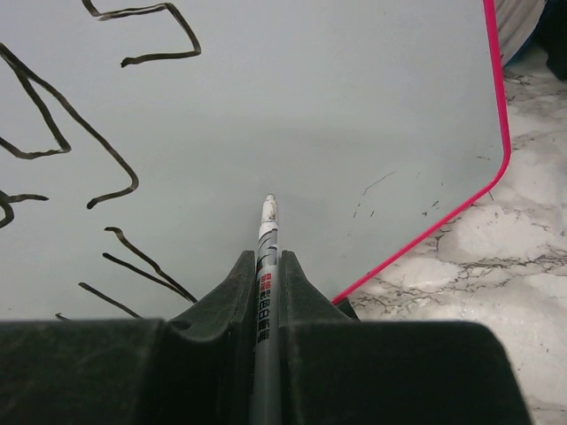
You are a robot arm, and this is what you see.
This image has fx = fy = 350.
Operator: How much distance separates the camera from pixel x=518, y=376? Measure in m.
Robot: 0.239 meters.
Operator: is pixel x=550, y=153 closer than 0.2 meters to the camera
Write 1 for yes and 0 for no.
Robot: 0
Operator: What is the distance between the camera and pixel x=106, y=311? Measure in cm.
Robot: 20.0 centimeters.
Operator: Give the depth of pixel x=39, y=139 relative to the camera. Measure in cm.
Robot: 14.7 centimeters.
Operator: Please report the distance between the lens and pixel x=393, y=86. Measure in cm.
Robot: 19.5 centimeters.
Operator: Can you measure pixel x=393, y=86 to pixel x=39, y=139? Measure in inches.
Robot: 7.0 inches.
